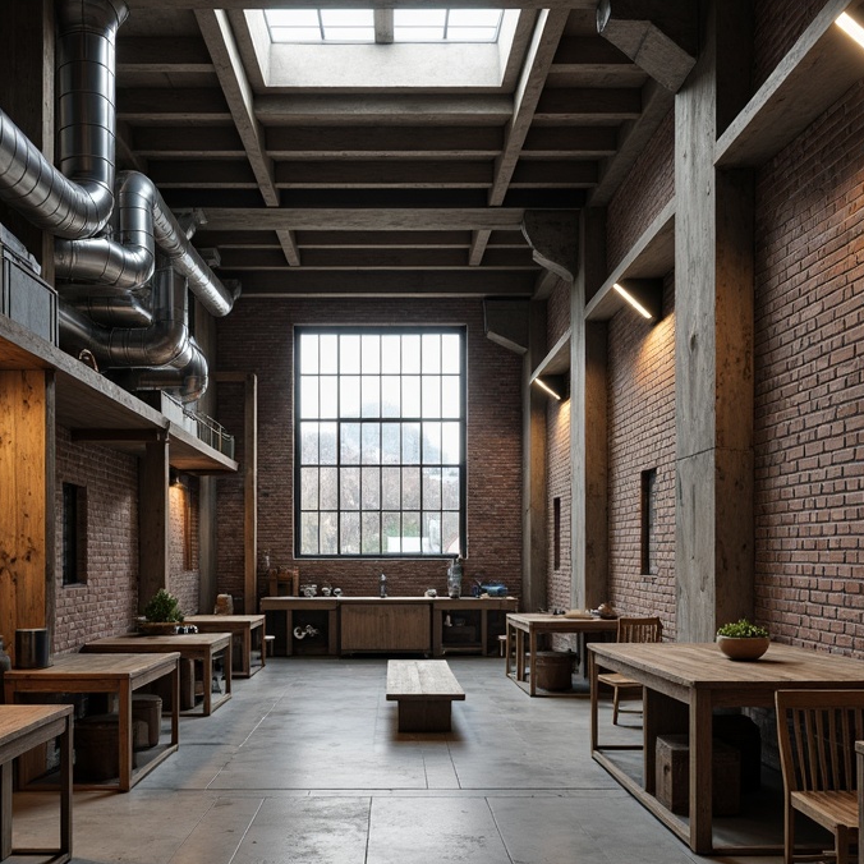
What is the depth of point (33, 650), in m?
6.055
